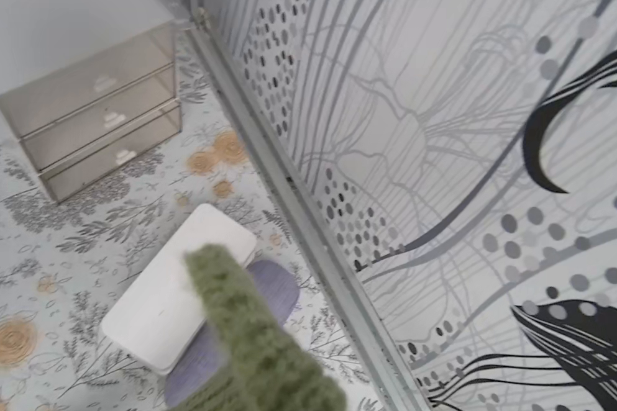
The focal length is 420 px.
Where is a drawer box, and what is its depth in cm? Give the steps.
Pixel: (80, 172)
Endpoints: (48, 188), (180, 111)
Size in the image = √((180 − 48)² + (188 − 111)²) = 153 px
Real size ≈ 14.7 cm
Distance = focal length × real size ÷ size in the image = 420 × 14.7 ÷ 153 = 40.4 cm
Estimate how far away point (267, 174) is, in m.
0.527
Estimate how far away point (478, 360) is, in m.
0.403
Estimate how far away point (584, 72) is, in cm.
23.5
